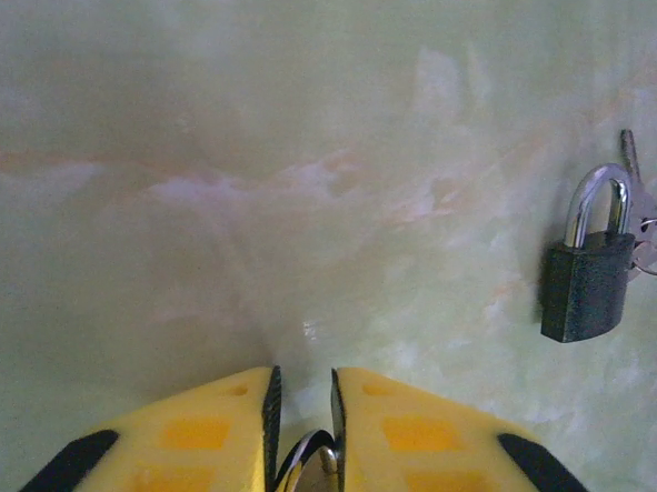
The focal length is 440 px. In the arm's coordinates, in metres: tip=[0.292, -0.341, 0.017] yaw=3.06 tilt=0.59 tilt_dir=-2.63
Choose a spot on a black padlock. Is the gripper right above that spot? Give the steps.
Black padlock: at (585, 287)
Going straight down, the gripper lands at: (302, 358)
Gap right in the picture: about 0.085 m
Gap up in the picture: about 0.007 m
Picture right, in the arm's axes = (cos(yaw), sin(yaw)) = (cos(3.06), sin(3.06)) = (-0.997, 0.082)
Picture up, in the arm's axes = (-sin(yaw), cos(yaw)) = (-0.082, -0.997)
Move = gap right * picture right + gap up * picture up = 0.085 * (-0.997, 0.082) + 0.007 * (-0.082, -0.997) = (-0.085, 0.000) m
Goal = tip + move = (0.292, -0.341) + (-0.085, 0.000) = (0.207, -0.341) m
Distance to move = sqrt((-0.085)^2 + 0.000^2) = 0.085 m
Lined up (within 0.02 m)? 0.085 >= 0.02, so no
